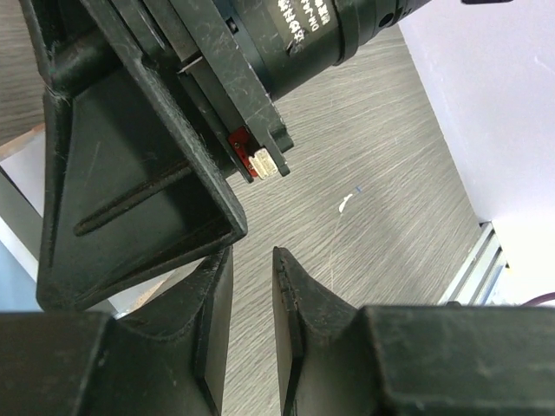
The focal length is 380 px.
Camera-wise, the spot at pixel (x=480, y=119) or the spot at pixel (x=237, y=328), which is closer? The spot at pixel (x=237, y=328) is nearer the lens.
Which of these two is further from the camera: the spot at pixel (x=279, y=276), the spot at pixel (x=450, y=112)? The spot at pixel (x=450, y=112) is farther.
checking depth order, the spot at pixel (x=525, y=99) or the spot at pixel (x=254, y=92) nearer the camera? The spot at pixel (x=254, y=92) is closer.
What's the depth to the spot at pixel (x=48, y=100)? About 3.6 inches from the camera.
How far is the spot at pixel (x=279, y=276) to the spot at pixel (x=450, y=112)? Estimated: 20.9 inches.
